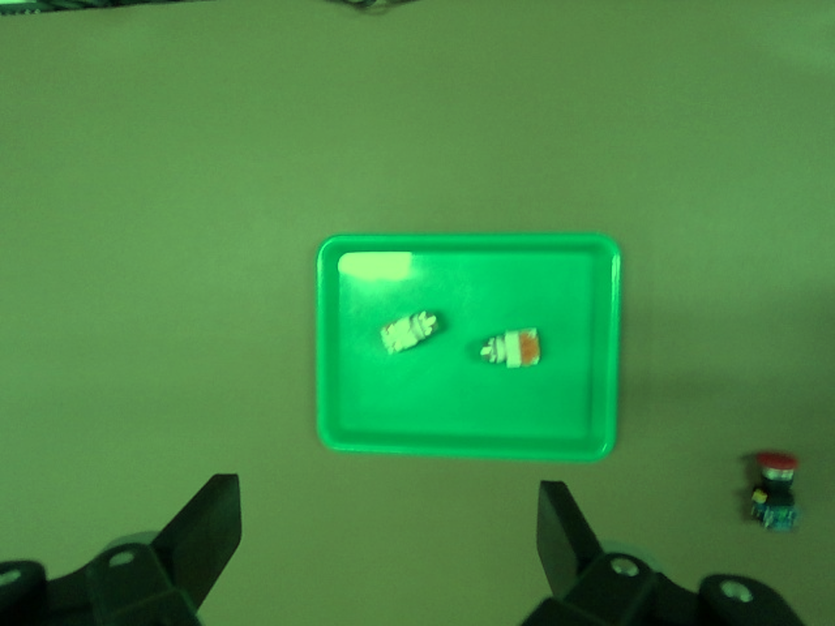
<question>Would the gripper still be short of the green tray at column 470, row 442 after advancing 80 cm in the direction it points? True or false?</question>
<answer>false</answer>
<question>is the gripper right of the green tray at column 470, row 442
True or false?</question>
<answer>false</answer>
